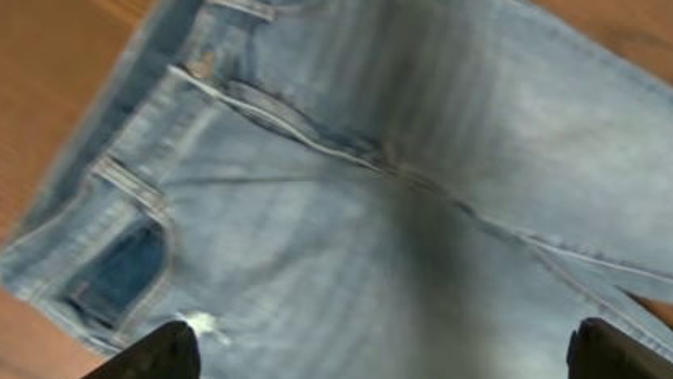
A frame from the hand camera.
- how far forward along the tool axis is the jeans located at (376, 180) relative to the finger tips
Options: 92.5 cm | 44.8 cm | 31.1 cm | 64.4 cm
- 31.1 cm
- Give me the side offset to the jeans, measured from the fingertips. (Unit: cm)
- 0.8 cm to the left
